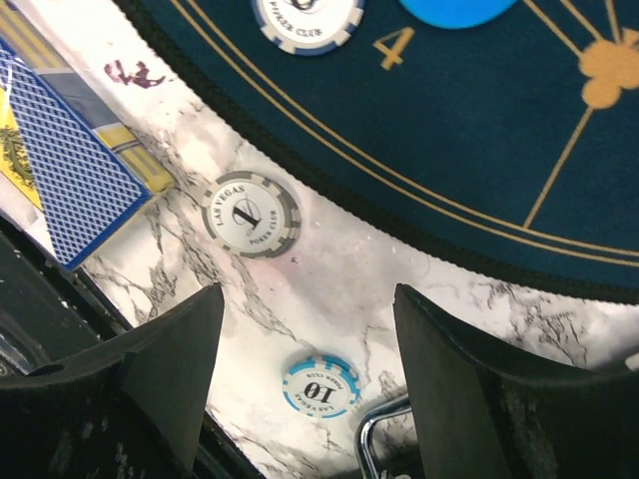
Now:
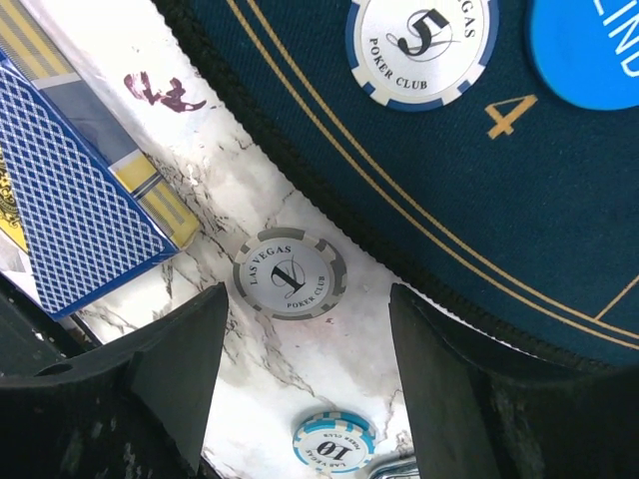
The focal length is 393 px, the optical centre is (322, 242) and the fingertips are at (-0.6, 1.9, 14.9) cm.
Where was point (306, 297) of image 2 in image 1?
[264, 232]
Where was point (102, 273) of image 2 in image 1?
[98, 223]
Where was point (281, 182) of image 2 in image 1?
[230, 134]
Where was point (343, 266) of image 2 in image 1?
[293, 203]
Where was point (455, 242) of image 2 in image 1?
[378, 167]
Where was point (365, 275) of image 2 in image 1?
[315, 212]
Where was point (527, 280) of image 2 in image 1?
[451, 195]
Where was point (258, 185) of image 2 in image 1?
[214, 140]
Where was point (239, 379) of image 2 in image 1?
[228, 329]
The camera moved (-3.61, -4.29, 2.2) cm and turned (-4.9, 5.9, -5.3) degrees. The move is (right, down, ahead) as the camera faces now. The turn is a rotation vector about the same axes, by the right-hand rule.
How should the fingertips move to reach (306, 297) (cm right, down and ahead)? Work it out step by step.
In image 1: (264, 232)
Lens distortion: small
Corrected for the turn = (264, 232) rotated by (4.9, -5.9, 5.3) degrees = (224, 190)
Shift in y = 190 - 297 = -107 px
Pixels from centre = 190 - 242 = -52 px
Depth = (focal length * move down - pixels from centre * move ahead) / shift = (393 * (-4.29) - (-52) * 2.2) / (-107) = (-1685.97 - (-114.4)) / (-107) = -1571.57 / (-107) = 14.7 cm
Right of the camera = (x - centre x) * depth / focal length = (306 - 322) * 14.7 / 393 = -0.6 cm
Down from the camera = (y - centre y) * depth / focal length = (297 - 242) * 14.7 / 393 = 2.1 cm
From the fingertips = (right, down, depth) - fingertips = (-0.6, 2.1, 14.7) - (-0.6, 1.9, 14.9) = (0.0, 0.2, -0.2) cm
Would closing now pinch that exact spot? yes
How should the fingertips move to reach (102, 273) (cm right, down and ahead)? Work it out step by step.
In image 1: (98, 223)
Lens distortion: small
Corrected for the turn = (98, 223) rotated by (4.9, -5.9, 5.3) degrees = (43, 162)
Shift in y = 162 - 273 = -111 px
Pixels from centre = 162 - 242 = -80 px
Depth = (focal length * move down - pixels from centre * move ahead) / shift = (393 * (-4.29) - (-80) * 2.2) / (-111) = (-1685.97 - (-176)) / (-111) = -1509.97 / (-111) = 13.6 cm
Right of the camera = (x - centre x) * depth / focal length = (102 - 322) * 13.6 / 393 = -7.6 cm
Down from the camera = (y - centre y) * depth / focal length = (273 - 242) * 13.6 / 393 = 1.1 cm
From the fingertips = (right, down, depth) - fingertips = (-7.6, 1.1, 13.6) - (-0.6, 1.9, 14.9) = (-7.0, -0.8, -1.3) cm
Would closing now pinch that exact spot? no
